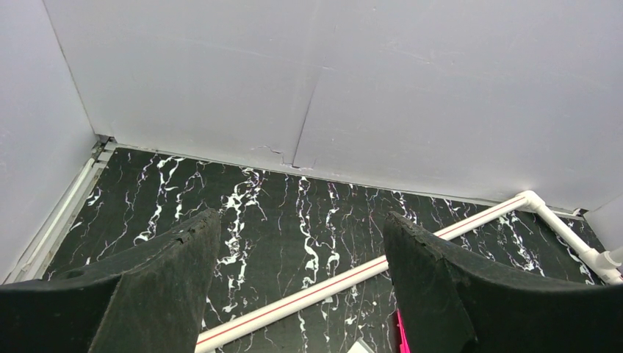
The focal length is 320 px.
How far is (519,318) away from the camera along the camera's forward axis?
0.181 feet

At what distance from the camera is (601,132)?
24.73 inches

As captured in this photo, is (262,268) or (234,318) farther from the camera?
(262,268)

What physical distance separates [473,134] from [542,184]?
275mm

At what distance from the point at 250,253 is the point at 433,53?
44.2cm

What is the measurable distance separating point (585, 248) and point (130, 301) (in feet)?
2.938

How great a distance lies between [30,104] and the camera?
45.2 centimetres

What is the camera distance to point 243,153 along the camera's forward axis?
0.652 metres

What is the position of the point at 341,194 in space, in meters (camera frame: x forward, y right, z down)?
(0.667, 0.076, 0.031)

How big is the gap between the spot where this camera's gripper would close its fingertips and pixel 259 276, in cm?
39.7

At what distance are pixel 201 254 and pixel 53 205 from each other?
575 mm

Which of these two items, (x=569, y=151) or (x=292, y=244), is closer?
(x=292, y=244)

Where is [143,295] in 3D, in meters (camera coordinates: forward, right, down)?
(0.079, -0.041, 0.029)

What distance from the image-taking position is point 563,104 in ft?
1.902

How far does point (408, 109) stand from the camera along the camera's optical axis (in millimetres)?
582

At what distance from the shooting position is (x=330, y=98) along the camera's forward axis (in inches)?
22.16

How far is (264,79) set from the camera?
1.758 ft

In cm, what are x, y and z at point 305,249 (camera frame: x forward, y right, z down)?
(56.5, 0.0, 12.4)

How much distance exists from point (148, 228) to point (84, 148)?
0.753 feet

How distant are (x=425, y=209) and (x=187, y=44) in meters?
0.560

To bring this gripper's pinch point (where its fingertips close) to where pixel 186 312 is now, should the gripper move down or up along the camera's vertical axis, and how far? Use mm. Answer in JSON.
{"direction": "down", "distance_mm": 27}

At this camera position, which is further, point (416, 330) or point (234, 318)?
point (234, 318)

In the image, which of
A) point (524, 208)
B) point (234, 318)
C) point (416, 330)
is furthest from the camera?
point (524, 208)

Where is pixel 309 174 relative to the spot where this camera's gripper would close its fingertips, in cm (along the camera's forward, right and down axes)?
(53.3, 1.1, -2.9)

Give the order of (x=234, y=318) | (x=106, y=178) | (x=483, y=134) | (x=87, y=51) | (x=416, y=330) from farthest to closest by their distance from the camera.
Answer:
(x=483, y=134) > (x=106, y=178) > (x=87, y=51) > (x=234, y=318) > (x=416, y=330)

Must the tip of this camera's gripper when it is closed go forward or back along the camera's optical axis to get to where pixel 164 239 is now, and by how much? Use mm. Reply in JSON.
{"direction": "back", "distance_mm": 47}

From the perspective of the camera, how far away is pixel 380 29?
476 mm
